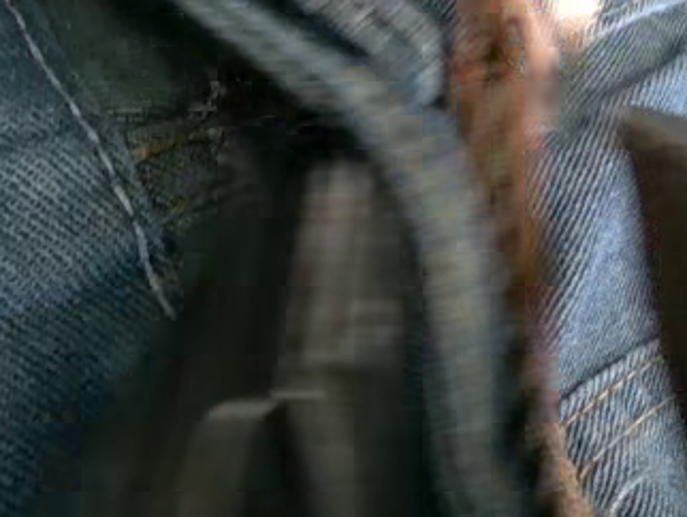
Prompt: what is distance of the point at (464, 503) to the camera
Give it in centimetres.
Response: 8.3 centimeters

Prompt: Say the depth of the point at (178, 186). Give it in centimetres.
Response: 9.8 centimeters

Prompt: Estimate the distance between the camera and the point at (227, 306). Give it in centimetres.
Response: 6.8 centimeters

